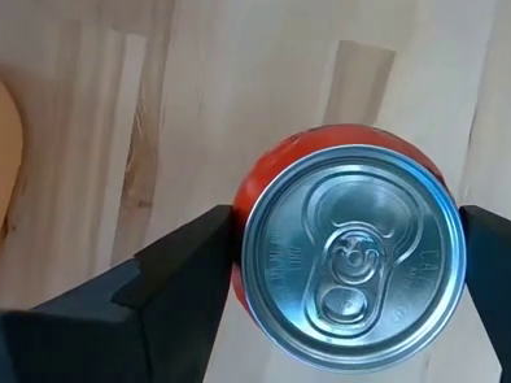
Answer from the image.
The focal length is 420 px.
distance, fingertips to the red soda can at (350, 256) (cm) = 1.5
